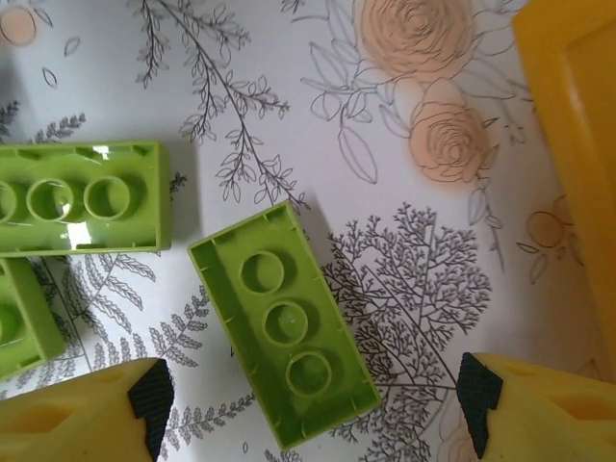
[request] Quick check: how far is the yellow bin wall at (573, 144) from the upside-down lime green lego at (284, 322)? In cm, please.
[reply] The actual distance between the yellow bin wall at (573, 144) and the upside-down lime green lego at (284, 322) is close to 8.9 centimetres.
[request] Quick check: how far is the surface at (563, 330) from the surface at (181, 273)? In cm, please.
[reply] The actual distance between the surface at (563, 330) and the surface at (181, 273) is close to 12.6 centimetres.
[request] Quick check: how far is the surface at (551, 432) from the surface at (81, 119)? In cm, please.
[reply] The actual distance between the surface at (551, 432) and the surface at (81, 119) is close to 14.5 centimetres.
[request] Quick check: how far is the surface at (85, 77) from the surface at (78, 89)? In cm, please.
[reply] The actual distance between the surface at (85, 77) and the surface at (78, 89) is close to 0.5 centimetres.
